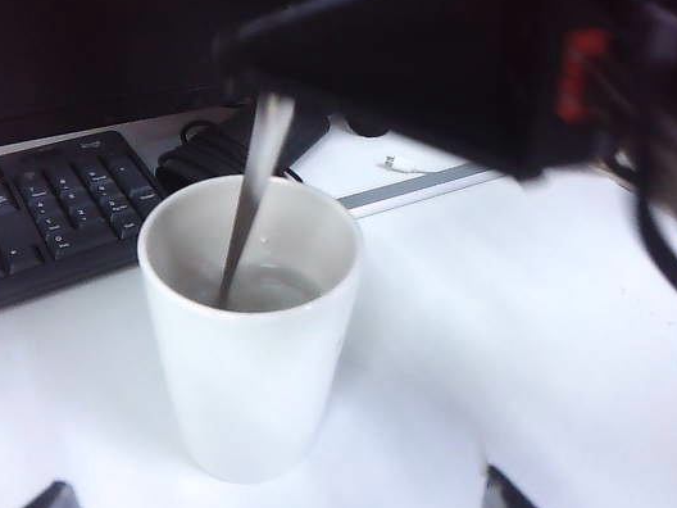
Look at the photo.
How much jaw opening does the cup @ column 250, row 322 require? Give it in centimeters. 7.3 cm
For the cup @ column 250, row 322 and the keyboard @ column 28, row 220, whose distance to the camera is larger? the keyboard
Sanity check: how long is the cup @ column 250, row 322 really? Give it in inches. 5.3 in
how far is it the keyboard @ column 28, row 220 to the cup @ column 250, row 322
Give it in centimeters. 22.6 cm
